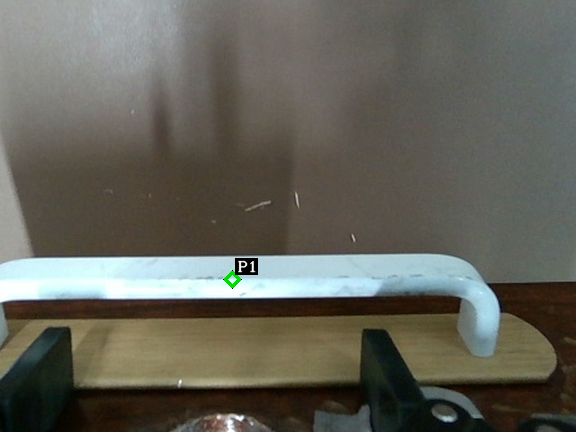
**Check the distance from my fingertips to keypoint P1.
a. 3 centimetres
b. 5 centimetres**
a

